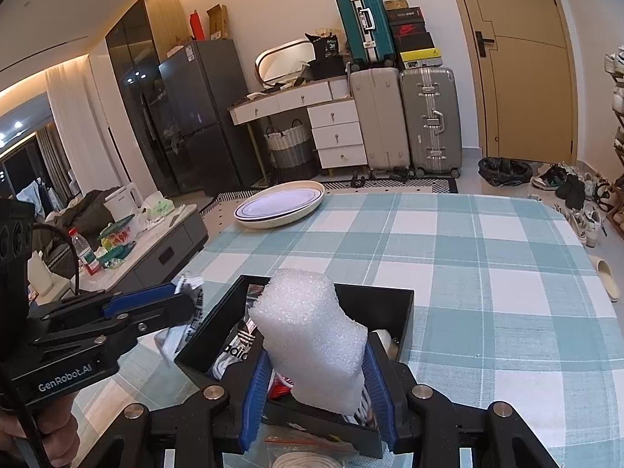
the white foam block width: 1.5 in
distance from the black box near x=374, y=307 to the white foam block near x=315, y=346: 5.8 in
more distant: the black box near x=374, y=307 or the white foam block: the black box
